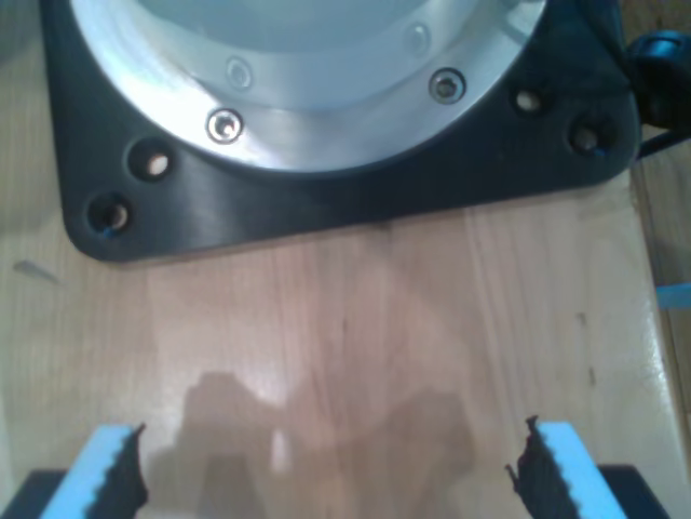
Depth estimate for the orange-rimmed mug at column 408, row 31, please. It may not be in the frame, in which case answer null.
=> null
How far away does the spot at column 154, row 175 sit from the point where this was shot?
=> 6.9 in.
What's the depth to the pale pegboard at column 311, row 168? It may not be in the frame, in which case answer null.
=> null
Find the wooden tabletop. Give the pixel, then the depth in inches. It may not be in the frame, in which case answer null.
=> column 378, row 325, 6.7 in
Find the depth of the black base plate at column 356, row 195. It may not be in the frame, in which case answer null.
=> 6.1 in.
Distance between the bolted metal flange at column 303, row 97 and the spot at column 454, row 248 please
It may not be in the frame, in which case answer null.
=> 2.5 in.
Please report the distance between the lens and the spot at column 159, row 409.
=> 6.8 in.
